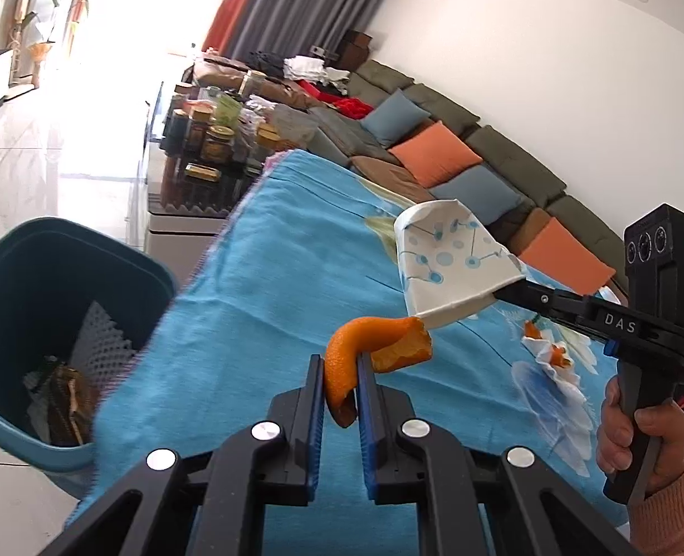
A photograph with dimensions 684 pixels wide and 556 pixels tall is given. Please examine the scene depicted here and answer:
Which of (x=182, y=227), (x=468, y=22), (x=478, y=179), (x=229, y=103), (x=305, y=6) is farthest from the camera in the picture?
(x=305, y=6)

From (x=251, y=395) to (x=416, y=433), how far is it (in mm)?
103

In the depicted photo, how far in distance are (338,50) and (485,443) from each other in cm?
378.8

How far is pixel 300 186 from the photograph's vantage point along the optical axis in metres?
0.354

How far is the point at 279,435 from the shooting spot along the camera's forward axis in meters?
0.073

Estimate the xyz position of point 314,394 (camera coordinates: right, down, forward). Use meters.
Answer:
(-0.008, 0.033, 0.093)

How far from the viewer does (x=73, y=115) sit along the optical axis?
5.087 feet

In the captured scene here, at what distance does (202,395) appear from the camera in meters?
0.143

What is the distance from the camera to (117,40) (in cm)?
234.0

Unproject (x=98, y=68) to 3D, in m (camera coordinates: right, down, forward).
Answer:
(-2.423, -2.092, 2.278)

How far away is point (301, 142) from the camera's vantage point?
42.96 inches

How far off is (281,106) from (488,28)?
6.945ft

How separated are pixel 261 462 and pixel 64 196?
5.261 ft

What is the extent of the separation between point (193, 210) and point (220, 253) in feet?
1.961

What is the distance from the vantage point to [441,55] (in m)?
2.326

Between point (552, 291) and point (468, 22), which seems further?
point (468, 22)

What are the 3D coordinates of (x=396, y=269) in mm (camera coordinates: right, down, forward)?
(52, -8, 321)

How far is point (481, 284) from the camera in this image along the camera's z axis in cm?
19.5

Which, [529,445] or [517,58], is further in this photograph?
[517,58]

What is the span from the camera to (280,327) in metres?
0.199

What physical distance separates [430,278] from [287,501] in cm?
15.3

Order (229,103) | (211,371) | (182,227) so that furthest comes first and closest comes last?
(229,103), (182,227), (211,371)

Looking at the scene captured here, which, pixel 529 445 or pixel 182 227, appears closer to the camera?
pixel 529 445
